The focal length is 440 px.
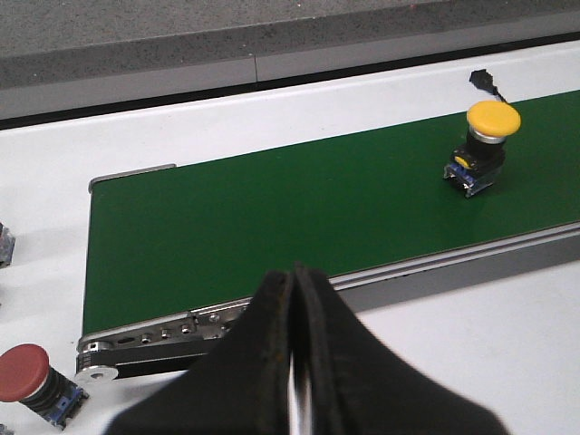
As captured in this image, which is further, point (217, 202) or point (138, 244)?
point (217, 202)

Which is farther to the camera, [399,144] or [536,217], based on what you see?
[399,144]

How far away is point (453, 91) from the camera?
581 mm

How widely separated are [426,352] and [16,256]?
392mm

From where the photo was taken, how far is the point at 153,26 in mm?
522

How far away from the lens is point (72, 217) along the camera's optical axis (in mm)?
469

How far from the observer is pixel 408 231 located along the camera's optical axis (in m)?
0.360

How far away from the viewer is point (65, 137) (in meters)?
0.549

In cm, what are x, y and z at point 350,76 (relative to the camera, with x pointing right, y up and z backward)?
(8.2, 16.7, -61.3)

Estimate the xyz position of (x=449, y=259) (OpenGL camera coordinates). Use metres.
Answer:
(0.126, -0.049, -0.353)

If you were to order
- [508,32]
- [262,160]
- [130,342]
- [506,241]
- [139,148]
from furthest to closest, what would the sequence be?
[508,32]
[139,148]
[262,160]
[506,241]
[130,342]

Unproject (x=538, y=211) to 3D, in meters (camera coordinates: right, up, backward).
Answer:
(0.203, -0.012, -0.367)

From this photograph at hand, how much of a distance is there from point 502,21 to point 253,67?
334mm

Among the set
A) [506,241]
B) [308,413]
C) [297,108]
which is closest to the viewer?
[308,413]

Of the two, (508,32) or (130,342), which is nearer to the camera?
(130,342)

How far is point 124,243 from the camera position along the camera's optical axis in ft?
1.194

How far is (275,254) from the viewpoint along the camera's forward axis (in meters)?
0.353

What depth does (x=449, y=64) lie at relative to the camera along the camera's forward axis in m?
0.618

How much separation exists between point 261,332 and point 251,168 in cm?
33.6

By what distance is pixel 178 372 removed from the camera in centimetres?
36.1

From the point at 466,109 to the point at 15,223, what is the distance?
532 mm

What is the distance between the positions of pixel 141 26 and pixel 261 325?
51.9 centimetres

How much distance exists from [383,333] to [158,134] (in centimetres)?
35.3
